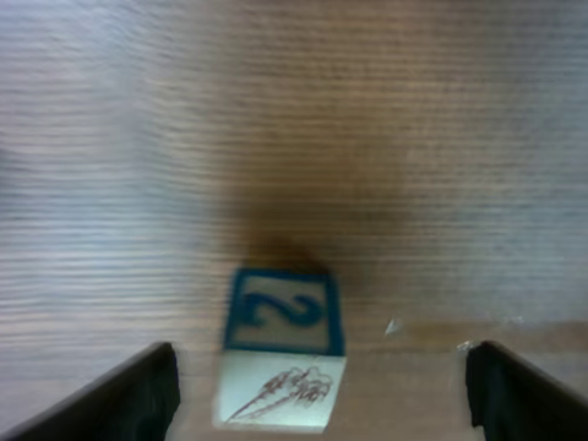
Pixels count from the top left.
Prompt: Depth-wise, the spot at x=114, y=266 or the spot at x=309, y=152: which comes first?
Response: spot at x=309, y=152

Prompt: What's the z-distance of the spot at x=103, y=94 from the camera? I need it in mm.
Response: 90

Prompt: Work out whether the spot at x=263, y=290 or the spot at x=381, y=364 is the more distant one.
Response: spot at x=381, y=364

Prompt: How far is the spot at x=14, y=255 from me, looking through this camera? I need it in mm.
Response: 115

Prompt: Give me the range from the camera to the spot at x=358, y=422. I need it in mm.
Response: 158

